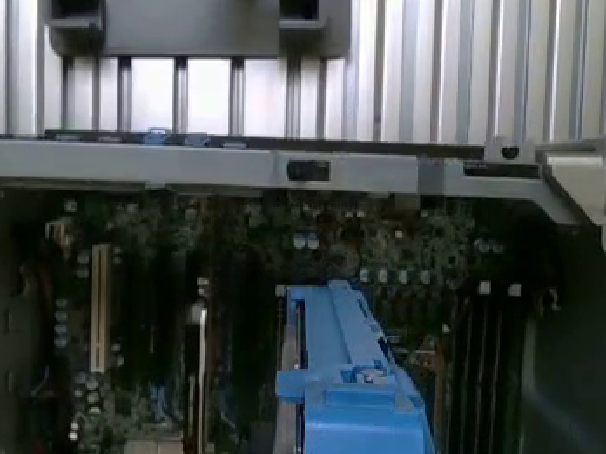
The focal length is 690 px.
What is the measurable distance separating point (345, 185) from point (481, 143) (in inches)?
7.94

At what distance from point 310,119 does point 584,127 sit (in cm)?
19.0

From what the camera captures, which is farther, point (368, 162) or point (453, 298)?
point (453, 298)

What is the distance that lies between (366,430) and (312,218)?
358mm

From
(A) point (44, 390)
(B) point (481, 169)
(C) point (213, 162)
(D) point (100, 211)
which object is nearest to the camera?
(C) point (213, 162)

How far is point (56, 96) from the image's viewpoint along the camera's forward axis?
0.468 meters

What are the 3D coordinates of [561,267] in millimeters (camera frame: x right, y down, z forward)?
(160, 25, 432)

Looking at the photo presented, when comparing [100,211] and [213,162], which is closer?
[213,162]

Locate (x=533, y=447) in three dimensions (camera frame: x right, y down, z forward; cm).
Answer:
(15.4, 14.8, 46.2)

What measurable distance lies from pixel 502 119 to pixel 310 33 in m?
0.146

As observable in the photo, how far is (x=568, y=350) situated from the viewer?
0.418 m

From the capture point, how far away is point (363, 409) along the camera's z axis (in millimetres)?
118

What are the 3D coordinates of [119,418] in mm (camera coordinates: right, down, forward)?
(-128, 133, 471)

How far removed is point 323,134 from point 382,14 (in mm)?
91

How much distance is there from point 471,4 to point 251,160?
250 mm

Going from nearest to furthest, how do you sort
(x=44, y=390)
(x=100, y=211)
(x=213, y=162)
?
(x=213, y=162)
(x=44, y=390)
(x=100, y=211)

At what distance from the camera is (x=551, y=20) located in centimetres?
48.3

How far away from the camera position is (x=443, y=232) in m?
0.472

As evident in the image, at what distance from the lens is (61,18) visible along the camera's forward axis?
17.38 inches

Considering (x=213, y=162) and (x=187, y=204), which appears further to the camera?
(x=187, y=204)

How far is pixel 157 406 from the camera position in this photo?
1.543ft

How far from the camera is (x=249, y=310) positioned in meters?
0.470

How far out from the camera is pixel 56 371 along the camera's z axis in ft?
1.511
